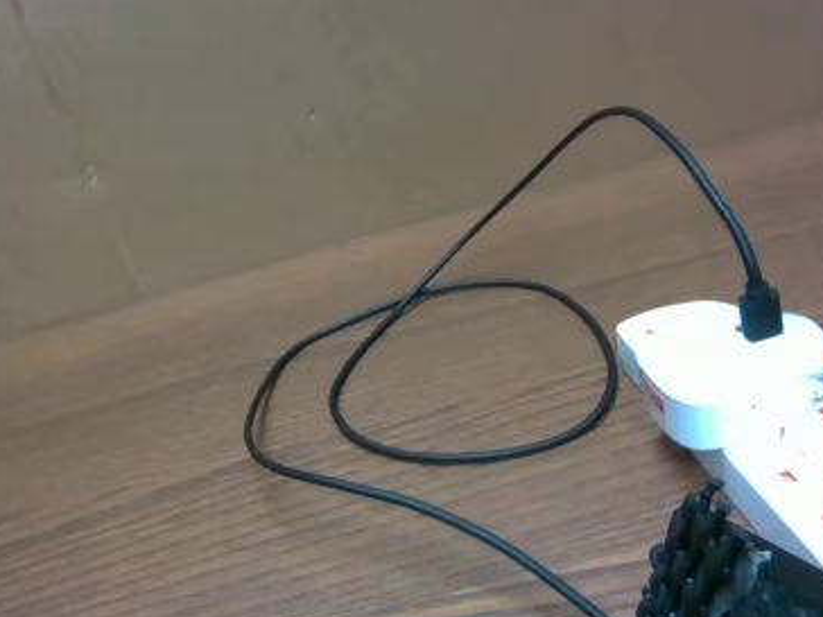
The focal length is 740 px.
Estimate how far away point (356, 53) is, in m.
0.575
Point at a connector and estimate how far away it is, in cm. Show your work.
Location: (758, 301)
Edges: (755, 282), (764, 338)
Span in pixels = √((764 − 755)² + (338 − 282)²) = 57 px
Real span ≈ 2.3 cm
Depth = focal length × real span ÷ span in pixels = 740 × 2.3 ÷ 57 = 29.9 cm
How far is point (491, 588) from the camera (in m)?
0.297
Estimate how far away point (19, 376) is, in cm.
59.1
